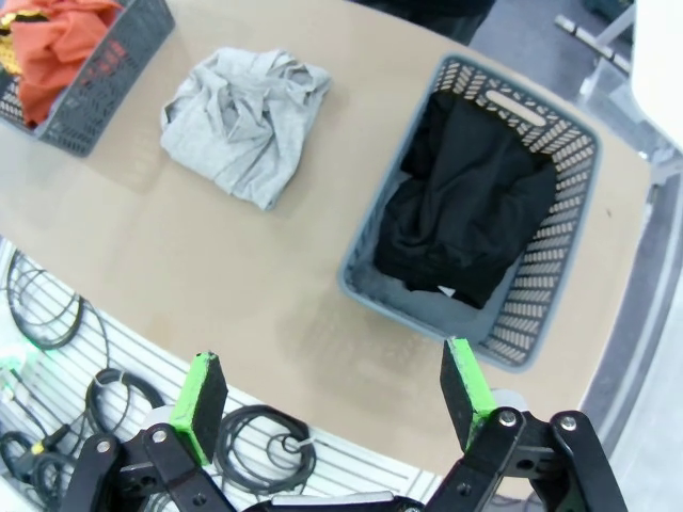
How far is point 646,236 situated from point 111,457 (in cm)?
192.2

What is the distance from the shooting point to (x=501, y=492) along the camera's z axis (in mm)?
475

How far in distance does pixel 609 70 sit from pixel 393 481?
6.143ft

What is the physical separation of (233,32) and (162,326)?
45.8 cm

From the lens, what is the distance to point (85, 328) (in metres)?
0.634

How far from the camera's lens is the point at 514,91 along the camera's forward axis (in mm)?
393

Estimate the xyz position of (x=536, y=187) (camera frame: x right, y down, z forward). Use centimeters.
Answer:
(22.8, -9.4, 41.1)

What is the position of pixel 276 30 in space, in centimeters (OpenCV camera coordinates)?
(-10.0, -36.5, 51.7)

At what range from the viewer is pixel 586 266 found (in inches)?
19.38

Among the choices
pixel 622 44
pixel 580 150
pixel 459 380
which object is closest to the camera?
pixel 459 380

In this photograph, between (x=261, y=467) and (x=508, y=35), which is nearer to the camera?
(x=261, y=467)

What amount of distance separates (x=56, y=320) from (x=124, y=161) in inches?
15.36

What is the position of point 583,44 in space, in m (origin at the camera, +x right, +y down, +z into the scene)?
(1.202, -1.114, 1.439)

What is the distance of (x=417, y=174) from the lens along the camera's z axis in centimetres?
46.4

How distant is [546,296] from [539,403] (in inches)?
7.79

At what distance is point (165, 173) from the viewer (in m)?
0.504

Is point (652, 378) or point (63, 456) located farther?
point (652, 378)

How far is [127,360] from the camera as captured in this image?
63.1cm

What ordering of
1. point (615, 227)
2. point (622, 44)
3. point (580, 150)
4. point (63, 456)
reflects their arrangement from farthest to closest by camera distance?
1. point (622, 44)
2. point (63, 456)
3. point (615, 227)
4. point (580, 150)

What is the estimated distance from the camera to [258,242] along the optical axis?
0.497m

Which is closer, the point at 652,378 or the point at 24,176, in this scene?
the point at 24,176

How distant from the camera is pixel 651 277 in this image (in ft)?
4.423

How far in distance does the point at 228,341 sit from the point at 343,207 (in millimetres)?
230
